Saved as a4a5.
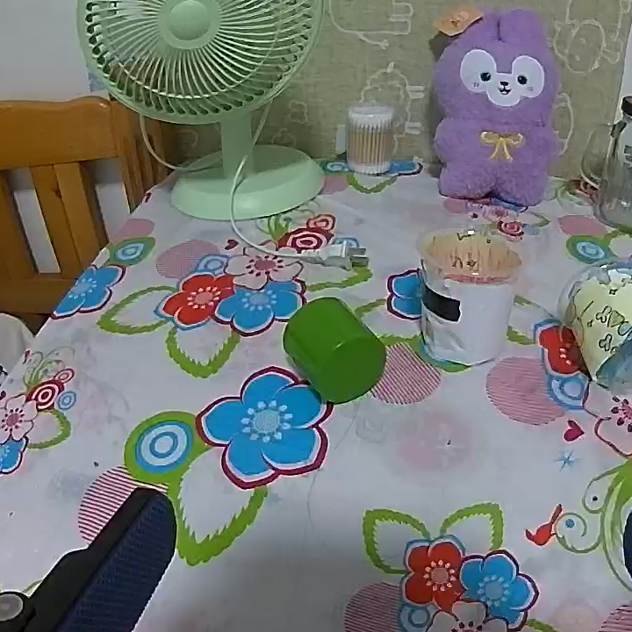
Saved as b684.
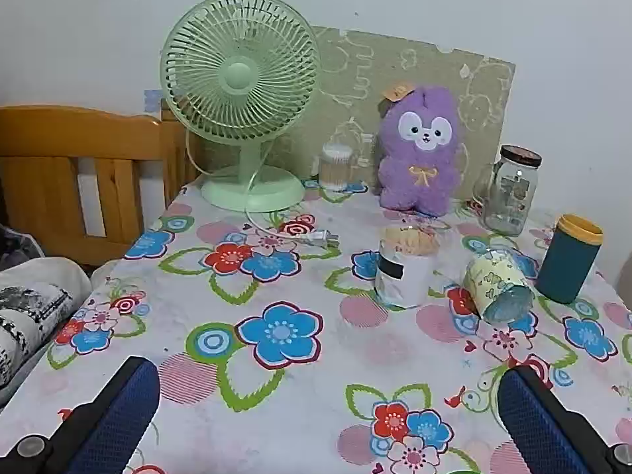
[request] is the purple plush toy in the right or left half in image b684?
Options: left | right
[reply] right
